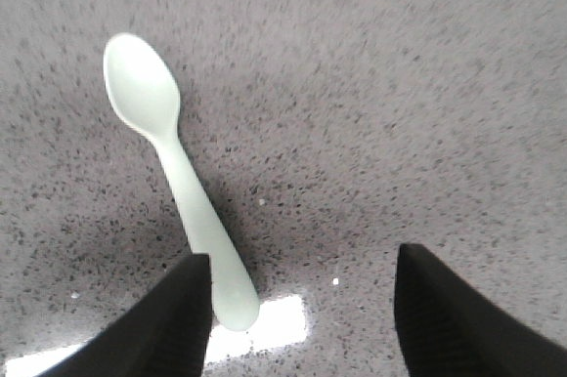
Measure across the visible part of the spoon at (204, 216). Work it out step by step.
True size ≈ 15.4 cm
Edges: (115, 36), (256, 319)
Size in the image = √((256 - 115)² + (319 - 36)²) = 316 px
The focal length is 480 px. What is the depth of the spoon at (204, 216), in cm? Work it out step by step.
Distance from the camera = focal length · true size / size in the image = 480 · 15.4 / 316 = 23.4 cm
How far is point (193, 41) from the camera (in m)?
0.252
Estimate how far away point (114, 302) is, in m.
0.220
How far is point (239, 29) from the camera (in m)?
0.260
